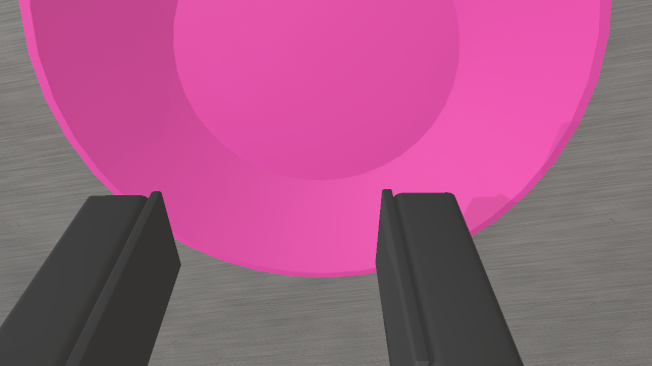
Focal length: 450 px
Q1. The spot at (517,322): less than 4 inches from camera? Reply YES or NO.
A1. NO

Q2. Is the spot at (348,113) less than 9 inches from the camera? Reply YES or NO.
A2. YES

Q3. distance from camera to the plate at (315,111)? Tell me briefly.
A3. Roughly 6.7 inches from the viewpoint.

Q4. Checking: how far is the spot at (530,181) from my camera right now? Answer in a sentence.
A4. The camera is 6.4 inches from the spot at (530,181).

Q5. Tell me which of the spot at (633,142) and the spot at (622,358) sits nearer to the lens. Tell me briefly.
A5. the spot at (633,142)

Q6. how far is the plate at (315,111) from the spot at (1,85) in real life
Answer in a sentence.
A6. My estimate is 4.8 inches.

